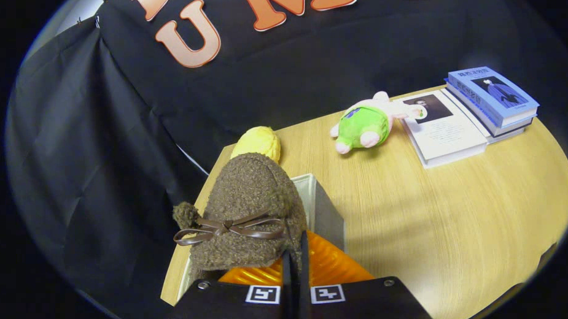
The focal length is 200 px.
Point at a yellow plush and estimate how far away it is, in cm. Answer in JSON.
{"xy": [260, 142], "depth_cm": 55.6}
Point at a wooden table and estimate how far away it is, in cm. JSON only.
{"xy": [451, 226], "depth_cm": 25.0}
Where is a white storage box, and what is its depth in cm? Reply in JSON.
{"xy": [322, 206], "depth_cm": 25.7}
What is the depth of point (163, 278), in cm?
58.0
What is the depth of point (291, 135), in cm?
68.7
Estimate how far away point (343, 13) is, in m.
0.494
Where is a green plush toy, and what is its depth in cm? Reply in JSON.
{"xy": [371, 124], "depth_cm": 40.1}
